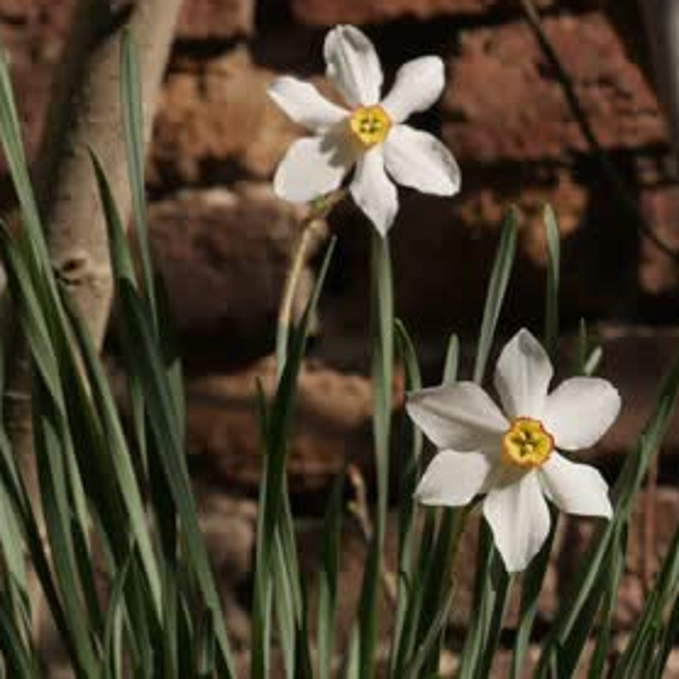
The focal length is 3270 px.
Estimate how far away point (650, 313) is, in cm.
137.3
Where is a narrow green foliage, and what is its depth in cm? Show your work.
Position in the image: (497, 291)
Opposite edges: (477, 382), (511, 208)
Span in pixels = sqrt((511 - 477)^2 + (382 - 208)^2) = 177 px
True span: about 5.0 cm
Distance from the camera = focal length * true span / span in pixels = 3270 * 5.0 / 177 = 92.4 cm
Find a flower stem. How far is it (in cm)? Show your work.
Position in the image: (299, 267)
Opposite edges: (279, 367), (326, 196)
Span in pixels = sqrt((326 - 279)^2 + (367 - 196)^2) = 177 px
True span: about 5.0 cm
Distance from the camera = focal length * true span / span in pixels = 3270 * 5.0 / 177 = 92.4 cm
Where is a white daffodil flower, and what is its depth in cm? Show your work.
Position in the image: (516, 448)
Opposite edges: (504, 565), (531, 335)
Span in pixels = sqrt((531 - 504)^2 + (565 - 335)^2) = 232 px
True span: about 6.0 cm
Distance from the camera = focal length * true span / span in pixels = 3270 * 6.0 / 232 = 84.6 cm
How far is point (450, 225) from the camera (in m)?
1.394
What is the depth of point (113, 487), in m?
0.893
